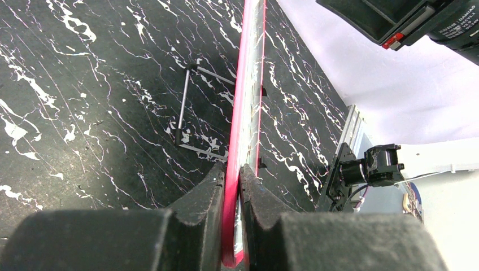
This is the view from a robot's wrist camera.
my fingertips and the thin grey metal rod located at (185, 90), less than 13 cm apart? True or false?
false
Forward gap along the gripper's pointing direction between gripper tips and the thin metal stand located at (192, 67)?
28.0 cm
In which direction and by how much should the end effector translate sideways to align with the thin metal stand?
7.1 cm left
